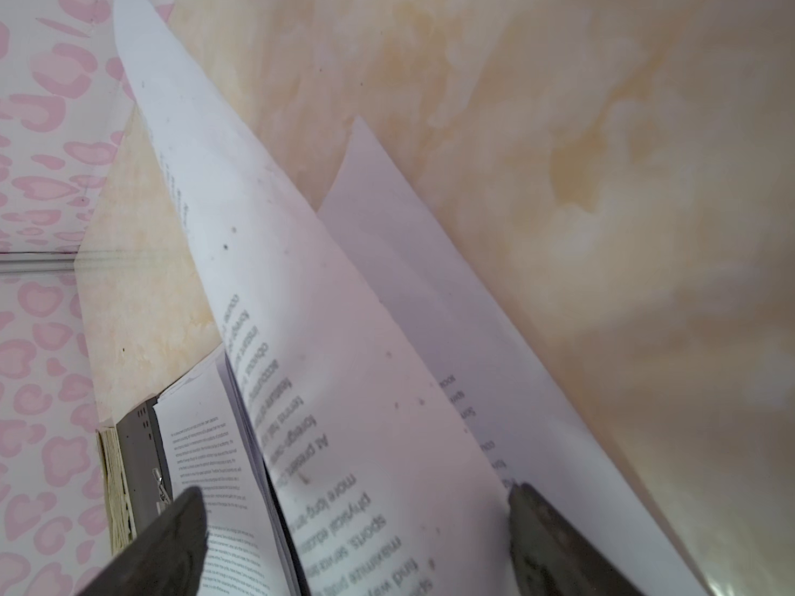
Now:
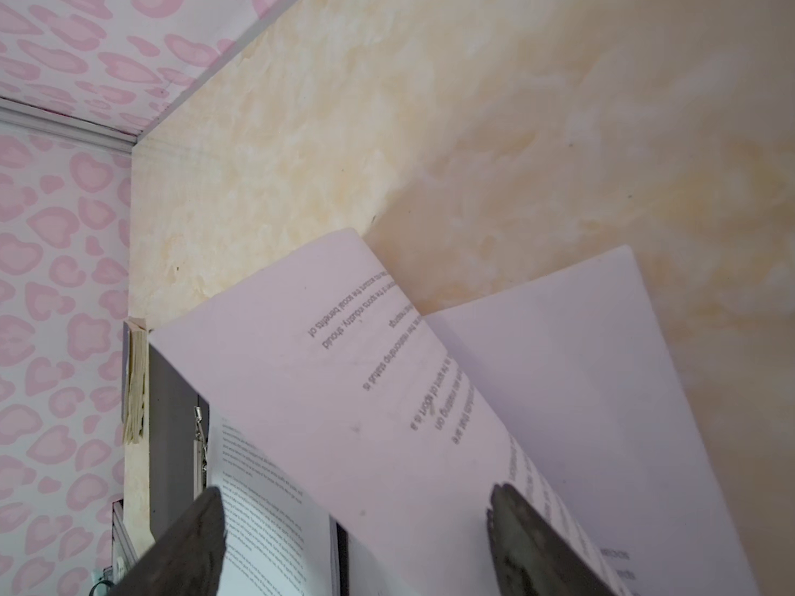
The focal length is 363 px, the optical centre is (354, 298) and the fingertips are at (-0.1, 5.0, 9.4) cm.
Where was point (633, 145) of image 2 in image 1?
[351, 48]
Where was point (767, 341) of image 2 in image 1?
[464, 136]
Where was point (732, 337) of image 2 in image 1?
[448, 147]
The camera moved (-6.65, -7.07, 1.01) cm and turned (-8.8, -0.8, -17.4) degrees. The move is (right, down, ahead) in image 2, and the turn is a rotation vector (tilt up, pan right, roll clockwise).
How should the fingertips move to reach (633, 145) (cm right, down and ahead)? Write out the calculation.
In image 1: (351, 48)
Lens distortion: small
With the camera's turn undone = (351, 48) rotated by (8.8, 0.8, 17.4) degrees = (450, -31)
Shift in x = 450 - 633 = -183 px
Pixels from centre = 450 - 354 = 96 px
Depth = (focal length * move right - pixels from centre * move ahead) / shift = (363 * (-6.65) - 96 * 1.01) / (-183) = (-2413.95 - 96.96) / (-183) = -2510.91 / (-183) = 13.7 cm
Right of the camera ~ 10.6 cm
Down from the camera ~ -5.5 cm
Offset = (right, down, depth) - fingertips = (10.6, -5.5, 13.7) - (-0.1, 5.0, 9.4) = (10.7, -10.5, 4.3) cm
Would the fingertips close on that exact spot? no
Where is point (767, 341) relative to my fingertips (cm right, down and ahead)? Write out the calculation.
In image 1: (464, 136)
Lens distortion: small
With the camera's turn undone = (464, 136) rotated by (8.8, 0.8, 17.4) degrees = (534, 110)
Shift in x = 534 - 767 = -233 px
Pixels from centre = 534 - 354 = 180 px
Depth = (focal length * move right - pixels from centre * move ahead) / shift = (363 * (-6.65) - 180 * 1.01) / (-233) = (-2413.95 - 181.8) / (-233) = -2595.75 / (-233) = 11.1 cm
Right of the camera = (x - centre x) * depth / focal length = (767 - 354) * 11.1 / 363 = 12.6 cm
Down from the camera = (y - centre y) * depth / focal length = (341 - 298) * 11.1 / 363 = 1.3 cm
Offset = (right, down, depth) - fingertips = (12.6, 1.3, 11.1) - (-0.1, 5.0, 9.4) = (12.7, -3.7, 1.7) cm
Would the fingertips close on that exact spot? no
